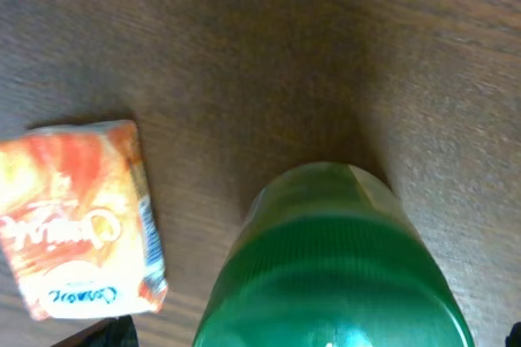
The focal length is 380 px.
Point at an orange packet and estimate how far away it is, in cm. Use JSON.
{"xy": [61, 182], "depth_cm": 12.9}
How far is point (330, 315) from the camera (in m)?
0.078
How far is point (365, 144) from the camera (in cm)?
15.2
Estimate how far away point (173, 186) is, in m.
0.158
